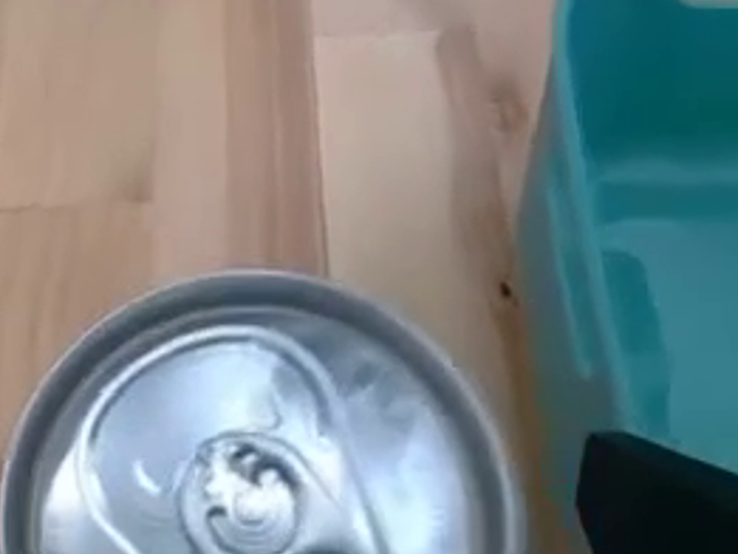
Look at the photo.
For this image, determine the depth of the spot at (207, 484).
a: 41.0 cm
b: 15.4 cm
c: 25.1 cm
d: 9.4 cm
d
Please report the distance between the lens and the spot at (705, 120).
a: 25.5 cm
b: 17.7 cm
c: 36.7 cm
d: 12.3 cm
a
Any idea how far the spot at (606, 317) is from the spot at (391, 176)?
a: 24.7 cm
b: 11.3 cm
b
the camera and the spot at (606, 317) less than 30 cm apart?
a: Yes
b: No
a
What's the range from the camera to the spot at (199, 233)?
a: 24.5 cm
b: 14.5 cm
a
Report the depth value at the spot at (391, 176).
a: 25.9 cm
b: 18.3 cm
a
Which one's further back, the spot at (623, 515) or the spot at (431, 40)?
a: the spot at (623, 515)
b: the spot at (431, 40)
b
